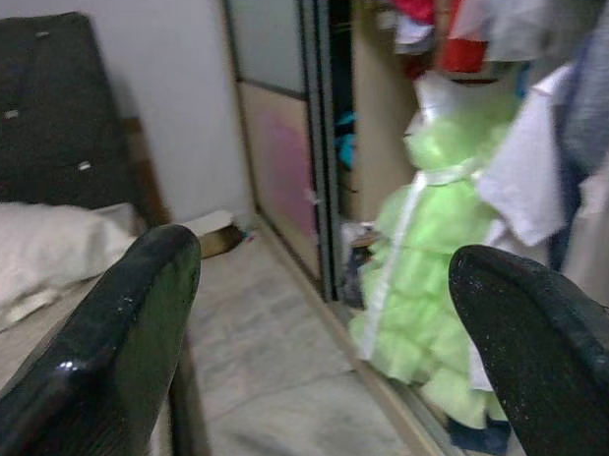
Which is further off, pixel x=480, y=349 or pixel x=293, y=37?
=> That would be pixel x=293, y=37.
Distance from pixel x=293, y=37 to pixel x=280, y=371 (centimeters)?
=> They're about 83.9 cm apart.
What's nearer the camera in this picture, pixel x=118, y=313 or pixel x=409, y=371?
=> Looks like pixel x=118, y=313.
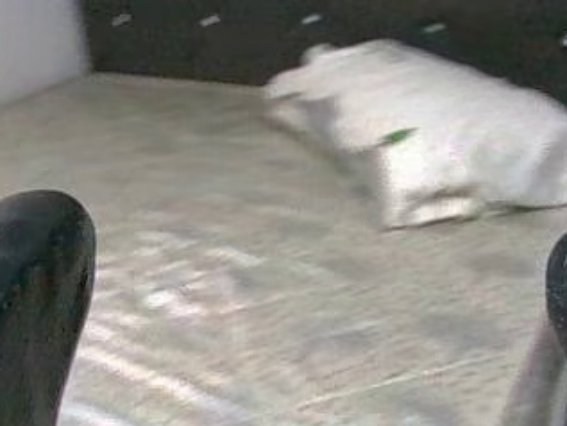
Distance from pixel x=0, y=308 to pixel x=546, y=369 (centimeters)?
=> They're about 72.6 cm apart.
What's nearer the camera in this picture, pixel x=423, y=408 or pixel x=406, y=276?
=> Looks like pixel x=423, y=408.
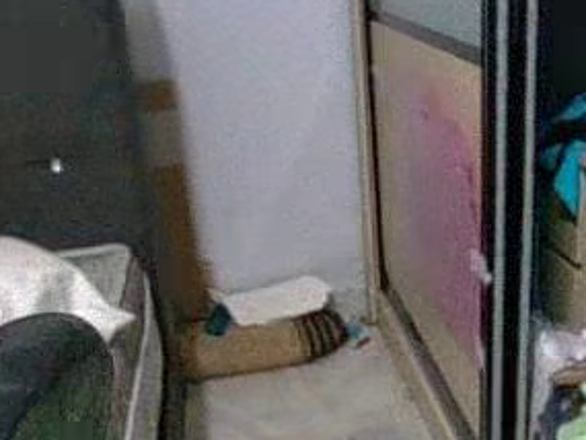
Distance from pixel x=584, y=151 to pixel x=550, y=134 (centimeters)?
=> They're about 4.6 cm apart.
